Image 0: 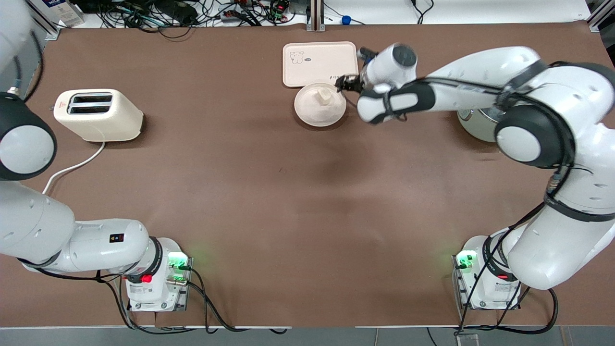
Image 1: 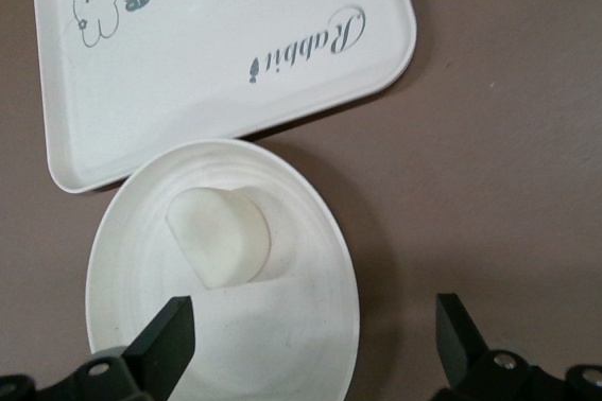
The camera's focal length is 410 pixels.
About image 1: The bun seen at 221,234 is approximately 4.8 centimetres in width.
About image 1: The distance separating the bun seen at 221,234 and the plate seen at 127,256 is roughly 10.4 centimetres.
